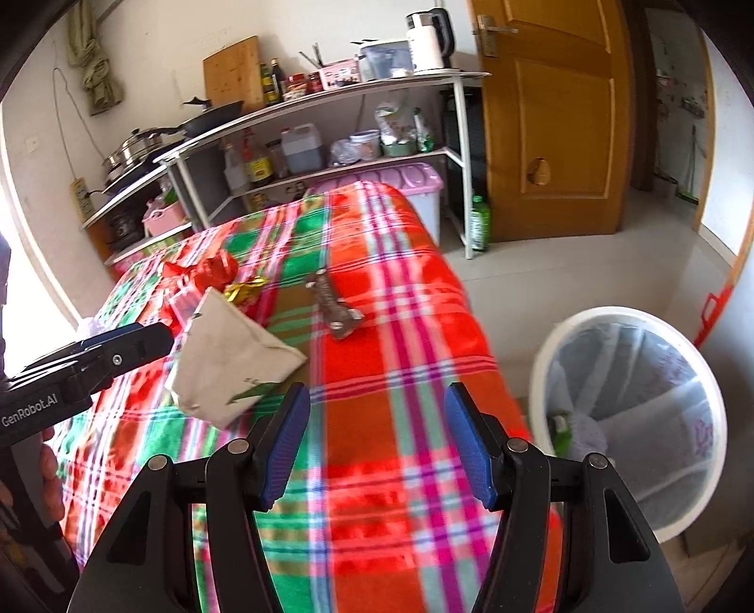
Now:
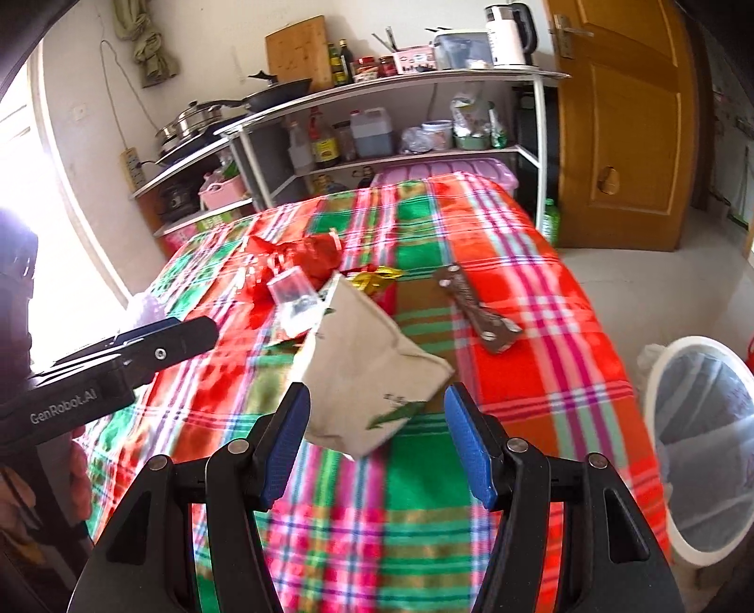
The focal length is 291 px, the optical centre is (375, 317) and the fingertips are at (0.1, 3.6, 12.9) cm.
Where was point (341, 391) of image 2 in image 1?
[208, 378]
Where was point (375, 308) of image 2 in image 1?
[236, 310]
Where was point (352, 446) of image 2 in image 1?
[212, 415]
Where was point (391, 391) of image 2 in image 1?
[250, 376]
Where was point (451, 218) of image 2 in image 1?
[339, 226]
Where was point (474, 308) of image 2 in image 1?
[330, 303]
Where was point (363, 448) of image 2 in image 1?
[221, 417]
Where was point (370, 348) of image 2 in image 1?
[231, 342]
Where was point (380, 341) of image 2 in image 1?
[241, 337]
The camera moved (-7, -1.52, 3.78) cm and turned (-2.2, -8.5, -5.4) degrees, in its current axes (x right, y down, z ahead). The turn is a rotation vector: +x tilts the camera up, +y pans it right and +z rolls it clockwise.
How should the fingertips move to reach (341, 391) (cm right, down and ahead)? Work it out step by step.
Same point in image 1: (208, 378)
Lens distortion: too large to triangulate
Estimated depth ≈ 14.4 cm
Right of the camera = (x − centre x) × depth / focal length = (341 − 375) × 14.4 / 291 = -1.7 cm
Down from the camera = (y − centre y) × depth / focal length = (391 − 317) × 14.4 / 291 = 3.7 cm
From the fingertips = (right, down, depth) − fingertips = (-1.7, 3.7, 14.4) − (0.1, 3.6, 12.9) = (-1.8, 0.1, 1.5) cm
Would closing now pinch that exact spot? maybe
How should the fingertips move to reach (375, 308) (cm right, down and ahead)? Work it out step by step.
Same point in image 1: (236, 310)
Lens distortion: too large to triangulate
Estimated depth ≈ 16.8 cm
Right of the camera = (x − centre x) × depth / focal length = (375 − 375) × 16.8 / 291 = 0.0 cm
Down from the camera = (y − centre y) × depth / focal length = (308 − 317) × 16.8 / 291 = -0.5 cm
From the fingertips = (right, down, depth) − fingertips = (0.0, -0.5, 16.8) − (0.1, 3.6, 12.9) = (-0.1, -4.1, 3.9) cm
Would closing now pinch that exact spot? no
